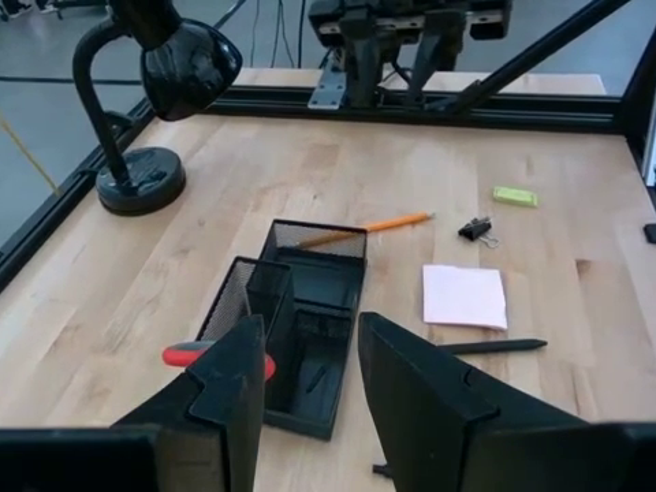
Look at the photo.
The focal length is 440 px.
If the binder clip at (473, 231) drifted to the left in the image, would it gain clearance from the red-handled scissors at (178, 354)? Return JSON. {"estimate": "no"}
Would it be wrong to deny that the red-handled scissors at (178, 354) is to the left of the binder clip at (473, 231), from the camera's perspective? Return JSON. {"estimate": "yes"}
